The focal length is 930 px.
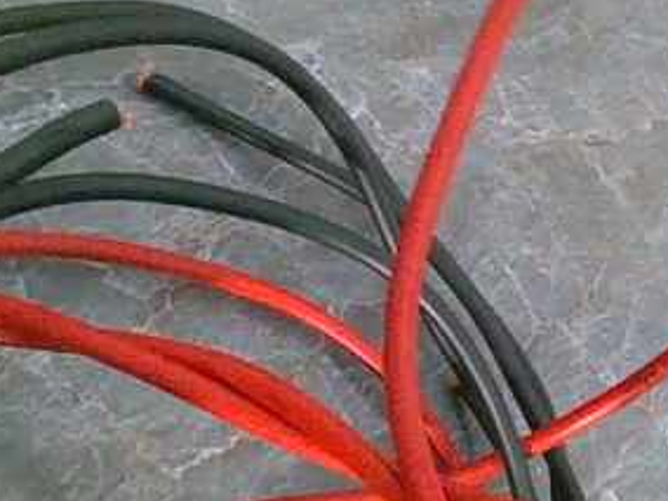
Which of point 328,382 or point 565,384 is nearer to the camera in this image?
point 328,382

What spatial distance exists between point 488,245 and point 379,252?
32 mm

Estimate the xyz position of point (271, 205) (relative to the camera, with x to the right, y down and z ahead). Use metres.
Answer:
(-0.009, -0.006, 0.139)

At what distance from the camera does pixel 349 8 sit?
0.582 ft

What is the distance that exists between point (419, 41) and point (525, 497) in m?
0.093

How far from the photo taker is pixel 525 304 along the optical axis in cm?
17.0

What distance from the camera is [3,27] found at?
0.132m

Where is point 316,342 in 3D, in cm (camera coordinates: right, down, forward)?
(-0.3, 1.4, 14.2)

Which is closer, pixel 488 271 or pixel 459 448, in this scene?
pixel 459 448

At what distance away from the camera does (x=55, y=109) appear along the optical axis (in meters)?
0.135

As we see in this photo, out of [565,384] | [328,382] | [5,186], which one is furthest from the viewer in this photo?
[565,384]

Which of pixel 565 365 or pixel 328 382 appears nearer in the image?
pixel 328 382

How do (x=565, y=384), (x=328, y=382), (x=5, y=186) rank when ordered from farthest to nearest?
(x=565, y=384)
(x=328, y=382)
(x=5, y=186)

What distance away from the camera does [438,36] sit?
188 mm

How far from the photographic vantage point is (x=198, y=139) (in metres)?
0.146

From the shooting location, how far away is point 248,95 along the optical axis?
0.509ft

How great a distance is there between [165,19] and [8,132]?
0.096ft

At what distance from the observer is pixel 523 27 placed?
206 mm

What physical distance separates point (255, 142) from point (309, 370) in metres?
0.037

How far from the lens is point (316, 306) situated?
140 mm

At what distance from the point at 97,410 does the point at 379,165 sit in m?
0.062

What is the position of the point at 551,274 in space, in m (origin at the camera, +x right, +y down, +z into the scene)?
(0.042, 0.005, 0.178)

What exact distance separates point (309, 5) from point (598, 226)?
7.3 centimetres
